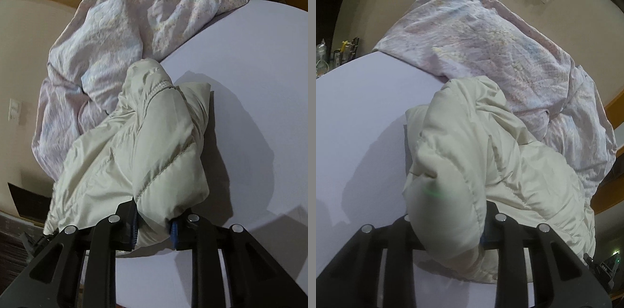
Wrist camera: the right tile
Query: how far behind the point at 354,218, depth-wise, is the point at 499,36? Roughly is fine.
Result: Approximately 170 mm.
Query: how far behind the point at 374,235, depth-wise, is the crumpled pink-and-white patterned quilt at pixel 516,54? Roughly is fine.
Result: Approximately 244 mm.
Query: how far behind the point at 472,220, depth-wise, is the point at 424,86? Roughly is fine.
Result: Approximately 210 mm.
Query: how far behind the point at 480,223, depth-wise, is the point at 509,42? Roughly is fine.
Result: Approximately 214 mm.
Query: what's the real distance the crumpled pink-and-white patterned quilt at pixel 516,54 to the point at 472,220
Roughly is fine.
Result: Approximately 393 mm.
Query: Next, the distance between the point at 509,42 and the point at 374,235. Roughly is fine.
Result: Approximately 427 mm.
Query: From the point at 480,223, how far is the point at 354,218? Roughly is fine.
Result: Approximately 129 mm.
